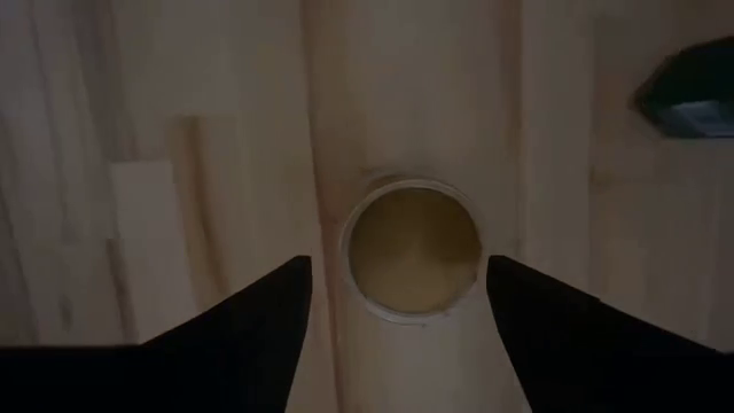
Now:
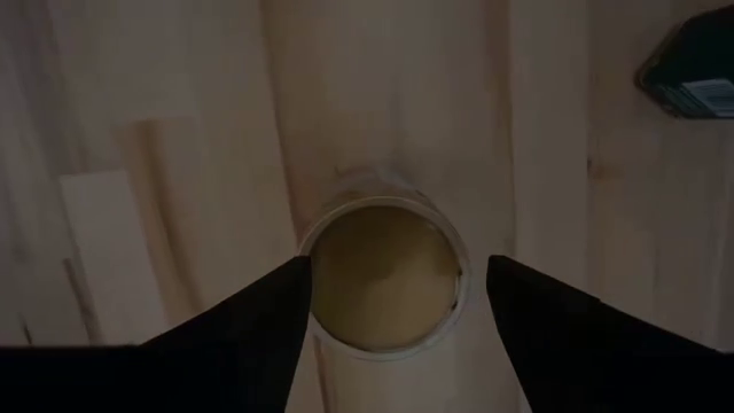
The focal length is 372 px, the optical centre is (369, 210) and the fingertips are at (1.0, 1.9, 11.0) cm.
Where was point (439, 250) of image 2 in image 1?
[462, 234]
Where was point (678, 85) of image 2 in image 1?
[670, 107]
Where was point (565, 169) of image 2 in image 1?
[569, 177]
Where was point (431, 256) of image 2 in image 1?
[454, 239]
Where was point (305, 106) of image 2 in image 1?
[336, 109]
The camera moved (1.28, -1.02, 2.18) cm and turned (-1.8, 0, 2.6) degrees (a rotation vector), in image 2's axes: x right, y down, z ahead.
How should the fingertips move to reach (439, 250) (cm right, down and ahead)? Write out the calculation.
In image 1: (462, 234)
Lens distortion: small
Corrected for the turn = (462, 234) rotated by (1.8, 0, -2.6) degrees = (463, 218)
Parallax in y = 218 − 250 = -32 px
Pixels from centre = 218 − 210 = 8 px
Depth = (focal length × move down − pixels from centre × move ahead) ÷ parallax = (372 × (-1.02) − 8 × 2.18) ÷ (-32) = (-379.44 − 17.44) ÷ (-32) = -396.88 ÷ (-32) = 12.4 cm
Right of the camera = (x − centre x) × depth ÷ focal length = (439 − 369) × 12.4 ÷ 372 = 2.3 cm
Down from the camera = (y − centre y) × depth ÷ focal length = (250 − 210) × 12.4 ÷ 372 = 1.3 cm
From the fingertips = (right, down, depth) − fingertips = (2.3, 1.3, 12.4) − (1.0, 1.9, 11.0) = (1.3, -0.6, 1.4) cm
If I closed now, would that point be between the fingertips? no
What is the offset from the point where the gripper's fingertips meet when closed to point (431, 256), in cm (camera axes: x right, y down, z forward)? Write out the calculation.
In image 1: (454, 239)
Lens distortion: small
Corrected for the turn = (454, 239) rotated by (1.8, 0, -2.6) degrees = (455, 223)
Parallax in y = 223 − 256 = -33 px
Pixels from centre = 223 − 210 = 13 px
Depth = (focal length × move down − pixels from centre × move ahead) ÷ parallax = (372 × (-1.02) − 13 × 2.18) ÷ (-33) = (-379.44 − 28.34) ÷ (-33) = -407.78 ÷ (-33) = 12.4 cm
Right of the camera = (x − centre x) × depth ÷ focal length = (431 − 369) × 12.4 ÷ 372 = 2.1 cm
Down from the camera = (y − centre y) × depth ÷ focal length = (256 − 210) × 12.4 ÷ 372 = 1.5 cm
From the fingertips = (right, down, depth) − fingertips = (2.1, 1.5, 12.4) − (1.0, 1.9, 11.0) = (1.1, -0.4, 1.4) cm
If I closed now, would that point be between the fingertips? maybe
